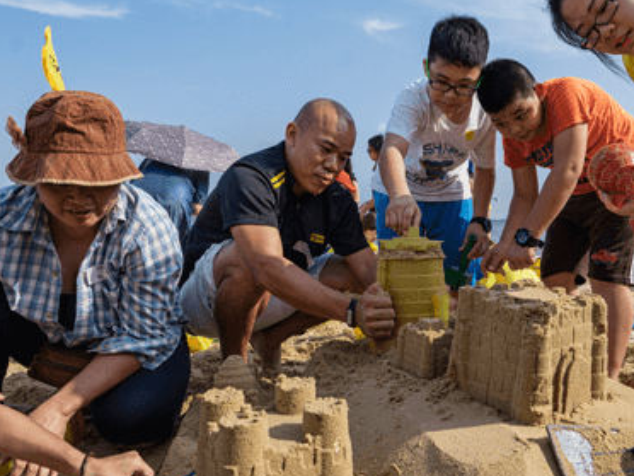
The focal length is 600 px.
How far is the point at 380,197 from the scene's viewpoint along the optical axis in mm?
4464

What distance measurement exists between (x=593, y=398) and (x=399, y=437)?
70 cm

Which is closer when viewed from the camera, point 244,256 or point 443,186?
point 244,256

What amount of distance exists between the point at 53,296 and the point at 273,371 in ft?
4.56

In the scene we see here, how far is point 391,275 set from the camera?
2.72m

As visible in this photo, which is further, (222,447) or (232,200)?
(232,200)

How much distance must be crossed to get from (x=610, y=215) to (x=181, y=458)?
2539mm

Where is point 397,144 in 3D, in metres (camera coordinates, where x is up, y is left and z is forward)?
(0.62, -0.54, 3.90)

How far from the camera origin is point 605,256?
10.5ft

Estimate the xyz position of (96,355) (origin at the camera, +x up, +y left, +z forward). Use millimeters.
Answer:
(-520, 969, 2828)

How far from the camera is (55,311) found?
2790 millimetres

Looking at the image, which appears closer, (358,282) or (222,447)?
(222,447)

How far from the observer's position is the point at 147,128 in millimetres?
6860

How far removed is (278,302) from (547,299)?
2.02 m

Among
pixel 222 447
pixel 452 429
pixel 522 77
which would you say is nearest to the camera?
pixel 222 447

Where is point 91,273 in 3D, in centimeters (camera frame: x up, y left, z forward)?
(-15, 97, 276)

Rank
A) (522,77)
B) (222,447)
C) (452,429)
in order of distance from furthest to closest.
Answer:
(522,77), (452,429), (222,447)

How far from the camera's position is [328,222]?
3.63 meters

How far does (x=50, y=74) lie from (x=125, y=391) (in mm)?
1965

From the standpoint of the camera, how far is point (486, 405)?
2.04 meters

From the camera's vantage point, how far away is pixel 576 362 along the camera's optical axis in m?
1.92

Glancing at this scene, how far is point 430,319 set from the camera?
2433 mm

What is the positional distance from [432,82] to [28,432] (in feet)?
8.43
